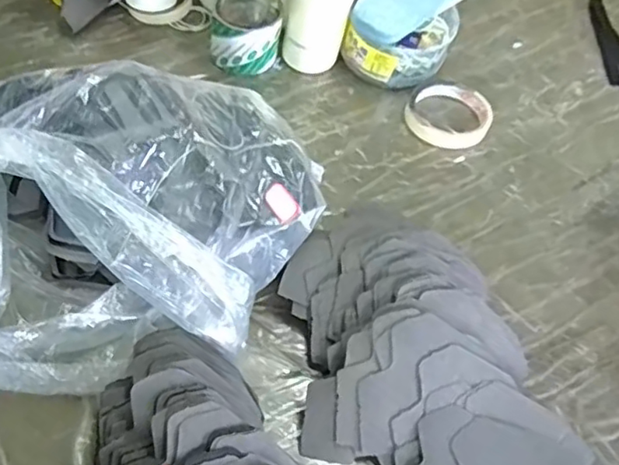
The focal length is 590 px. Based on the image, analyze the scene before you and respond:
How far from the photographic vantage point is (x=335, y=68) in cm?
76.9

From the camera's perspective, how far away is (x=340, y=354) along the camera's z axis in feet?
1.622

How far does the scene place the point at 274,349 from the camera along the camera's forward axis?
1.706 feet

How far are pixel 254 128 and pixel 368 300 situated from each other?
170 mm

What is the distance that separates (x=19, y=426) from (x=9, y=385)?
0.034 m

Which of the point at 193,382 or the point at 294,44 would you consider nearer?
the point at 193,382

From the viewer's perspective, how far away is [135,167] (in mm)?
433

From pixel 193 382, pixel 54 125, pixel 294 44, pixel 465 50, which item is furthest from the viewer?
pixel 465 50

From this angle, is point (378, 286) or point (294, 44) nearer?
point (378, 286)

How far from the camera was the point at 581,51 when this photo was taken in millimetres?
834

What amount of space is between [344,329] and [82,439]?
0.235 meters

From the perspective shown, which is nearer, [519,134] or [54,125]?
[54,125]

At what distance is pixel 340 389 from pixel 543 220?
0.309 metres

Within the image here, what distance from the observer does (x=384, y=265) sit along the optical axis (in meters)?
0.528

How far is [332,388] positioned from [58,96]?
1.039ft

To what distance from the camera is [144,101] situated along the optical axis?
47.4cm

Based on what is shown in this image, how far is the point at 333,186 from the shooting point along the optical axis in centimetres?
65.2

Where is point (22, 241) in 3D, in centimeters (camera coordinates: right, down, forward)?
(-27.1, 0.8, 52.7)

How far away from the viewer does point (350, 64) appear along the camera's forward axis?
0.767 m

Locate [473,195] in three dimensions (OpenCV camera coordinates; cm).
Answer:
(16.3, -3.3, 67.4)

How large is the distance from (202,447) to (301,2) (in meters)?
0.509

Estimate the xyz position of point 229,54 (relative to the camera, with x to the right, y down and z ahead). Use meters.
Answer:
(-0.098, -0.204, 0.717)

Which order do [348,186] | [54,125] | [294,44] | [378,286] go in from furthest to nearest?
1. [294,44]
2. [348,186]
3. [378,286]
4. [54,125]
